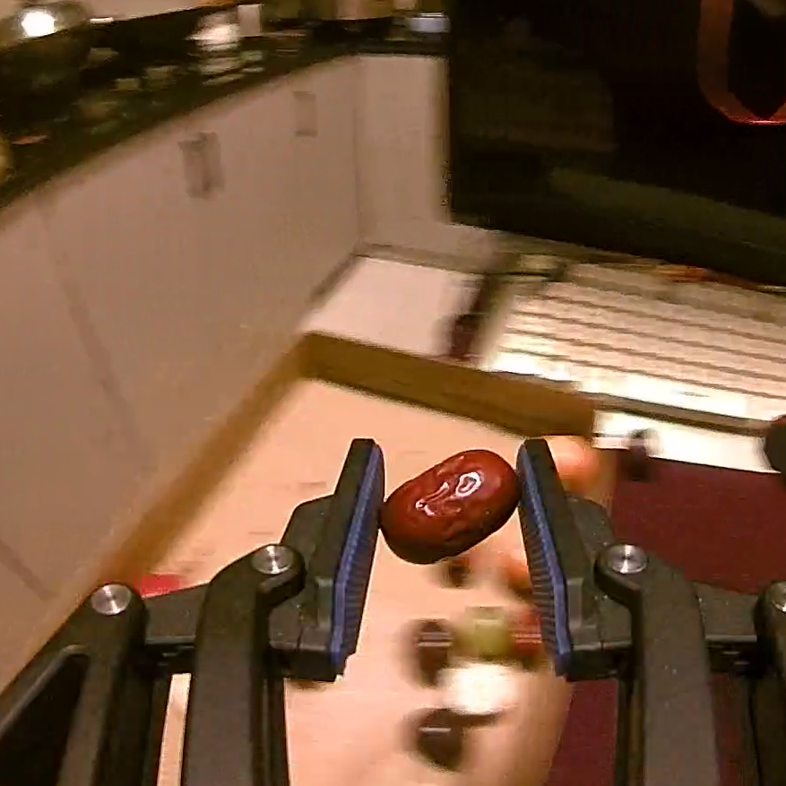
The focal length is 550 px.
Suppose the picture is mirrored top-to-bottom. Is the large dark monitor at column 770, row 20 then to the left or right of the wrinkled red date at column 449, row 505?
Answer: Right
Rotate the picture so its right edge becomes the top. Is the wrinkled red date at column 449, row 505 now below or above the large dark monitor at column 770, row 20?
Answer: Below
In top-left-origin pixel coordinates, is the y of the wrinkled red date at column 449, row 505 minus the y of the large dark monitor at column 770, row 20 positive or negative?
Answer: Positive
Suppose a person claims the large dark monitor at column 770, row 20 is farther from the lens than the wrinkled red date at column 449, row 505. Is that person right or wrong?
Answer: Right
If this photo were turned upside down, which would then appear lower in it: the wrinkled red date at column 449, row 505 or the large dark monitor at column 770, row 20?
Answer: The large dark monitor
